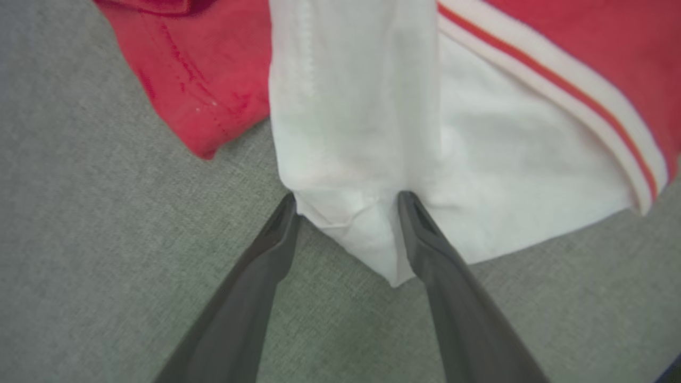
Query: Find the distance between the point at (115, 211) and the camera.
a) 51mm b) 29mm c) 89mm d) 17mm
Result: c
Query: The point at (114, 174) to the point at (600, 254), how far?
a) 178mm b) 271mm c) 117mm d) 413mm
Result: a
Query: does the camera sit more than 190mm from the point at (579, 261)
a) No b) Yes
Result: a
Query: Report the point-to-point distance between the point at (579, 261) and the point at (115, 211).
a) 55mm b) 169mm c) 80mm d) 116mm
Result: b
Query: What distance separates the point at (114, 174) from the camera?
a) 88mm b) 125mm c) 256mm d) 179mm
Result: a
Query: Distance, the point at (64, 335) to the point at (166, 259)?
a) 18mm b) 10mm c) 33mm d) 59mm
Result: d
